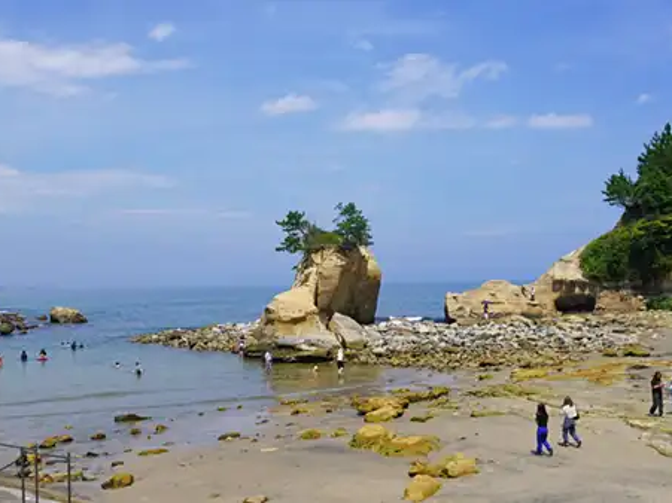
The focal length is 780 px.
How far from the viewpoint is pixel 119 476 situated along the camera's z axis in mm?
18447

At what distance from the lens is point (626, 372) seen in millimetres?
33506

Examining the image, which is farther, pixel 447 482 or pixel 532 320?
pixel 532 320

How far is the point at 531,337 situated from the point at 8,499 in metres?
40.1

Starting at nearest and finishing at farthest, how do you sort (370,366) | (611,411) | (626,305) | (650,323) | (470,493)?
(470,493)
(611,411)
(370,366)
(650,323)
(626,305)

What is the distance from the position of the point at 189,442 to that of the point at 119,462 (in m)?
3.13

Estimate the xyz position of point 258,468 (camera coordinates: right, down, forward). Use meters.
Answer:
(-1.92, 5.38, 19.32)

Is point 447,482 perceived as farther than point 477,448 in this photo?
No

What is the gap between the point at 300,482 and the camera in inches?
690

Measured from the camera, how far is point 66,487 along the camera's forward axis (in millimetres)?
18127

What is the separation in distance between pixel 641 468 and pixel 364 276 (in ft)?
138

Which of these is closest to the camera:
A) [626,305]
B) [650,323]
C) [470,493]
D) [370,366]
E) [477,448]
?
[470,493]

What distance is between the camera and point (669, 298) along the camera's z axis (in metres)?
63.5

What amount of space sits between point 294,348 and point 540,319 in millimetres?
26918

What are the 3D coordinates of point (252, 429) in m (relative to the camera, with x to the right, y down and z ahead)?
(-2.77, 5.91, 25.84)

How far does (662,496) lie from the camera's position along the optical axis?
14.8 metres

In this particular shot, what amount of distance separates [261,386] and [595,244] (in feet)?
146

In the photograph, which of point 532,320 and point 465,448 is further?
point 532,320

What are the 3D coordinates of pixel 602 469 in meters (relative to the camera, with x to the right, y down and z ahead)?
(5.82, 4.77, 17.15)

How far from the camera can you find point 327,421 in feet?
85.3

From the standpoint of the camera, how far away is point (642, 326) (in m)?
53.7

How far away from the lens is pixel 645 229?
6635 centimetres

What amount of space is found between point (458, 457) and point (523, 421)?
564 centimetres
